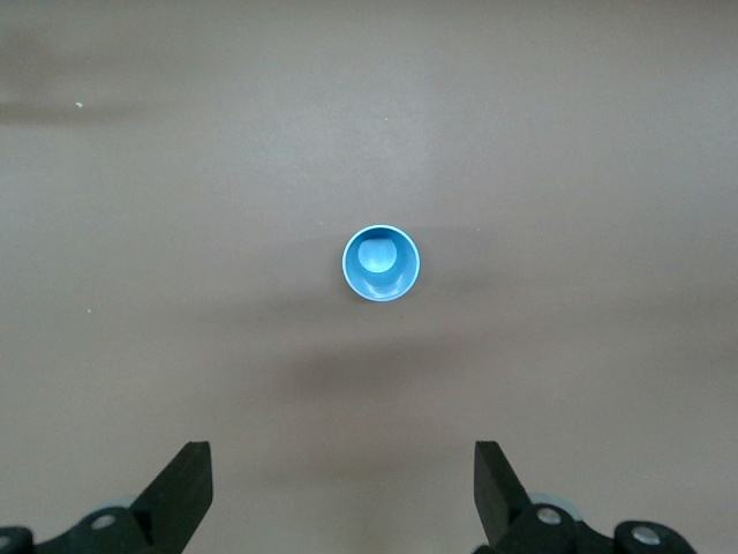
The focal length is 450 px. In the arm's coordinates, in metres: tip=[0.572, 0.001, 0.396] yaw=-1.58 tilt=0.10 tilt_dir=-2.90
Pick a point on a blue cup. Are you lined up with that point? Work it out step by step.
Blue cup: at (381, 254)
Where the gripper would land: (355, 279)
Gap right in the picture ~ 0.032 m
Gap up in the picture ~ 0.021 m
Picture right, in the arm's axes = (cos(yaw), sin(yaw)) = (cos(-1.58), sin(-1.58)) = (-0.009, -1.000)
Picture up, in the arm's axes = (-sin(yaw), cos(yaw)) = (1.000, -0.009)
Move = gap right * picture right + gap up * picture up = 0.032 * (-0.009, -1.000) + 0.021 * (1.000, -0.009) = (0.021, -0.032) m
Goal = tip + move = (0.572, 0.001) + (0.021, -0.032) = (0.593, -0.031) m
Distance to move = sqrt(0.021**2 + (-0.032)**2) = 0.038 m
Lined up (within 0.02 m)? 0.038 >= 0.02, so no
